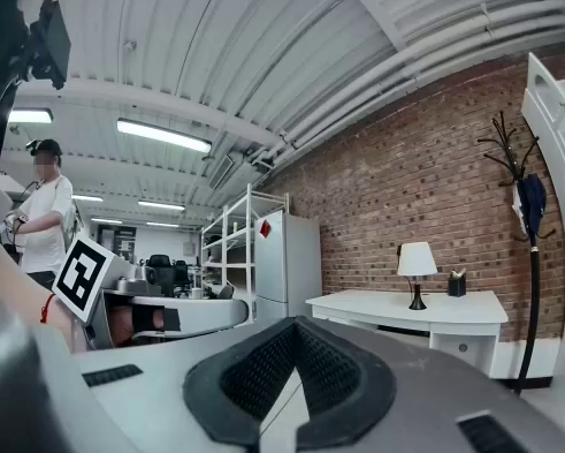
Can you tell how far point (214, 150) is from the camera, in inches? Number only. 112
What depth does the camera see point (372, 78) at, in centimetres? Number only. 113
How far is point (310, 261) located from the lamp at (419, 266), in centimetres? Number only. 114
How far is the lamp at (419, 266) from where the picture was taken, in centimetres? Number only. 71
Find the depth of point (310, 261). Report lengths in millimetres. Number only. 1762
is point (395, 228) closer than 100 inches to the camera yep
